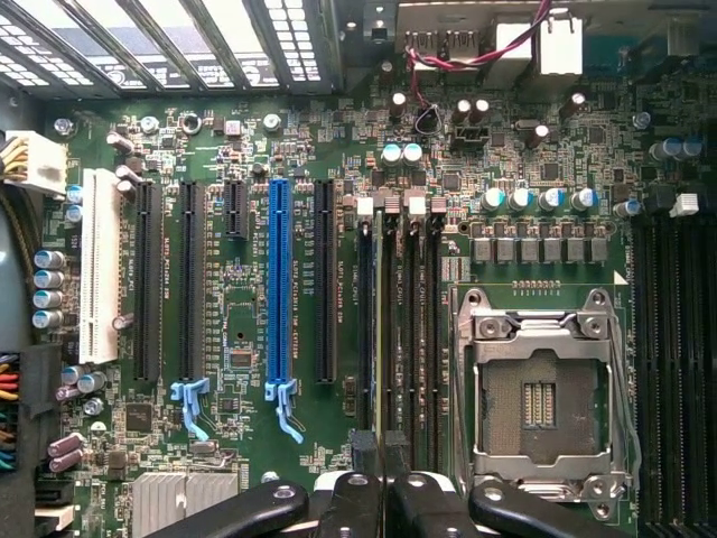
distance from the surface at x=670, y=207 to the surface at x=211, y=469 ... 9.2 in
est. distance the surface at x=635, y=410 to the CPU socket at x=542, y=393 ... 1.7 in
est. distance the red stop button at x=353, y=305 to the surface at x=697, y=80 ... not visible
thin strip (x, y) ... x=384, y=325
